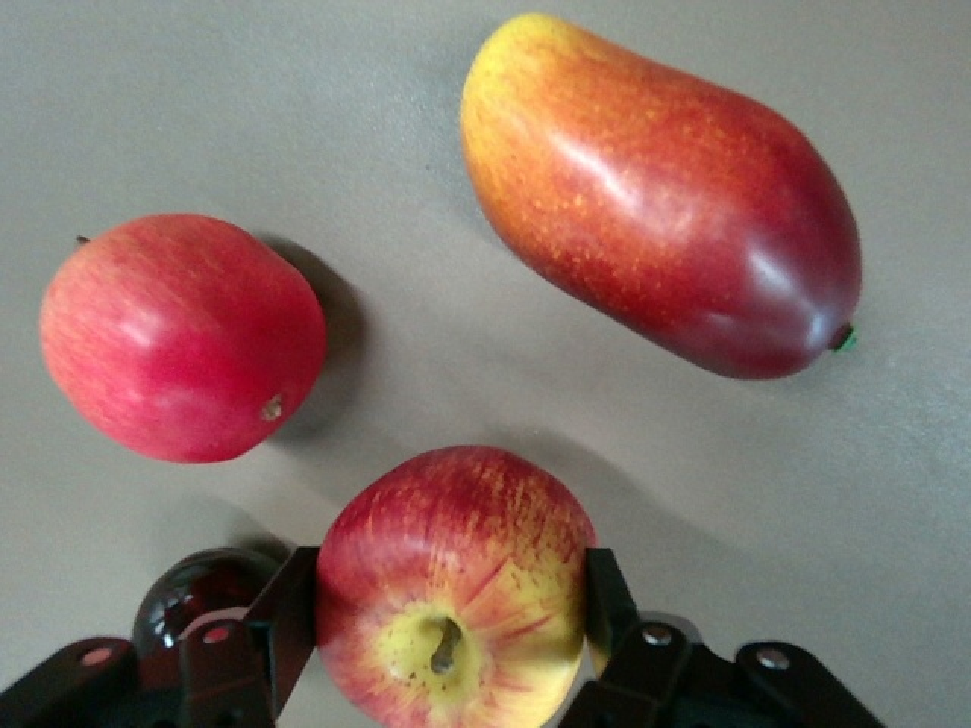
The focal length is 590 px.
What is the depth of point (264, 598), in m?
0.128
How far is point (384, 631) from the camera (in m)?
0.132
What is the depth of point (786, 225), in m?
0.132
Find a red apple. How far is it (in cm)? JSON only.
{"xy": [184, 340], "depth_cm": 15.7}
